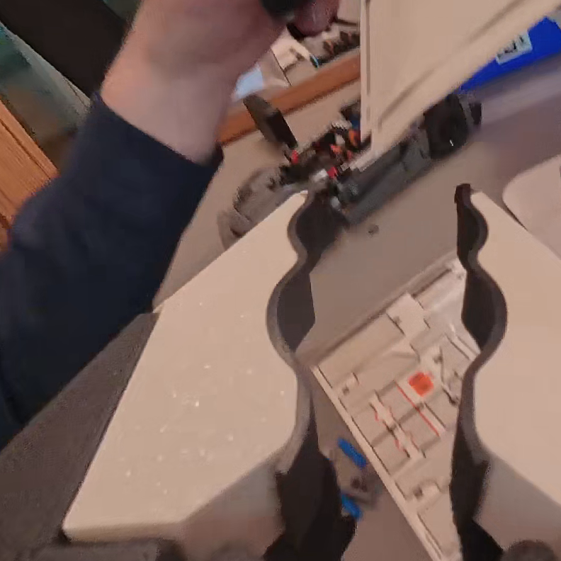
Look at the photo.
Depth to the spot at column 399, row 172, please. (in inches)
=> 20.0 inches
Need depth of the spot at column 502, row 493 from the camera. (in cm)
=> 6.7 centimeters
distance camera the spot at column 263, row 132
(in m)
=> 0.776 meters
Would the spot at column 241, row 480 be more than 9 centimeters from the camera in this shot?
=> No
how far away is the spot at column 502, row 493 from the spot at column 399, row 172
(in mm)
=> 465 millimeters
